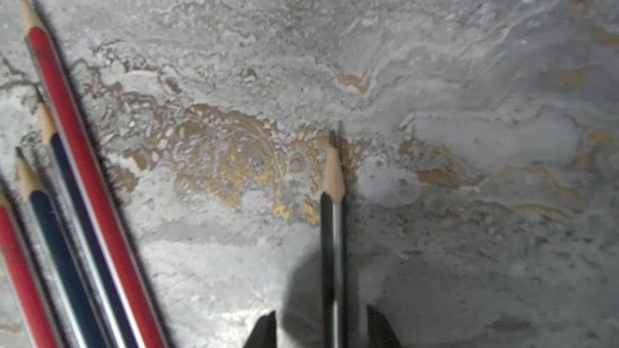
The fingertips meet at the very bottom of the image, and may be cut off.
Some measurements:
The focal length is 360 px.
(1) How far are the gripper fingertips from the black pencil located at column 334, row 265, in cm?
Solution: 1.7 centimetres
